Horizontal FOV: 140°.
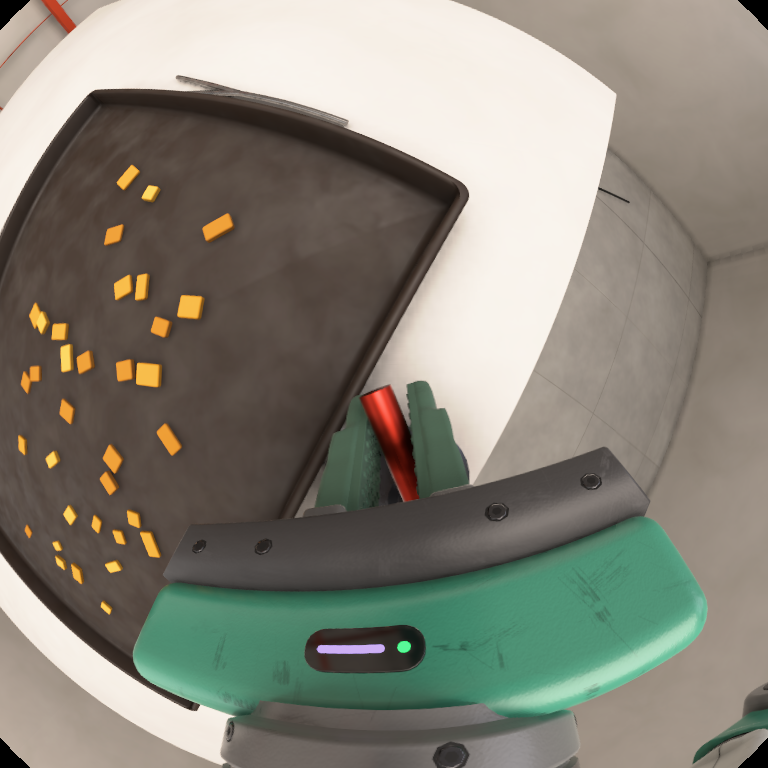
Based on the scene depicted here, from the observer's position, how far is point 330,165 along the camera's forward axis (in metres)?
0.20

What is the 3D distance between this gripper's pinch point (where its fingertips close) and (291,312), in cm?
10.2

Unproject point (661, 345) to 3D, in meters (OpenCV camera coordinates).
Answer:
(1.301, -0.180, 1.064)

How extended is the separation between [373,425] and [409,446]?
0.02 metres

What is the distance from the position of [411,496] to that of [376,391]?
0.05 metres

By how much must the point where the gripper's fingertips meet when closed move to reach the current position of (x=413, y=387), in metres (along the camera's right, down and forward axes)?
(0.009, -0.009, -0.011)

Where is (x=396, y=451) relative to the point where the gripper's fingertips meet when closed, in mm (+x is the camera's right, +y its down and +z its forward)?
(0, 16, -30)

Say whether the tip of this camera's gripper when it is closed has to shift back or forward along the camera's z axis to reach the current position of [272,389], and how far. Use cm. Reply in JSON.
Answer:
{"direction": "forward", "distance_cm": 5.2}

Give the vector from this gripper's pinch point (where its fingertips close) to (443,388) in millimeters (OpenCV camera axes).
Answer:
(37, -7, 67)

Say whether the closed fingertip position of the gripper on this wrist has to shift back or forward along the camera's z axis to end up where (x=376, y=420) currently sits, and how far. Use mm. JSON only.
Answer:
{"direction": "back", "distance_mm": 30}

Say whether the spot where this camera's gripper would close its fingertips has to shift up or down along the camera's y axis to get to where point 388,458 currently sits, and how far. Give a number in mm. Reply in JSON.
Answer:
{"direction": "down", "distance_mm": 19}

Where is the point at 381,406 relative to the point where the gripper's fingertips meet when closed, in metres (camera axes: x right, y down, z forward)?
(-0.006, -0.002, -0.032)

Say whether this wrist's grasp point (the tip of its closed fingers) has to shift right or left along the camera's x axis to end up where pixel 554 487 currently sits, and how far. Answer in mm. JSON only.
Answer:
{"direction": "right", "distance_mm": 29}

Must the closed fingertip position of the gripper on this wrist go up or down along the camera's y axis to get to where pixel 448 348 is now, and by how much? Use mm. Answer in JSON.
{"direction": "up", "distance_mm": 36}

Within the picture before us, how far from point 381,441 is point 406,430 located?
0.01 metres

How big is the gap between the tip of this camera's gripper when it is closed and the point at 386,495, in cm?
4.6

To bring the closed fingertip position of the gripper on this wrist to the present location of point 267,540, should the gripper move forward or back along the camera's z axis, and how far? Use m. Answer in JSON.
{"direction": "back", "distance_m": 0.091}

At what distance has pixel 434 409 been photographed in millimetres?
118

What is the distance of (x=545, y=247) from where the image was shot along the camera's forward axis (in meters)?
0.22

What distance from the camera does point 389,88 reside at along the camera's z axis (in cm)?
20.2
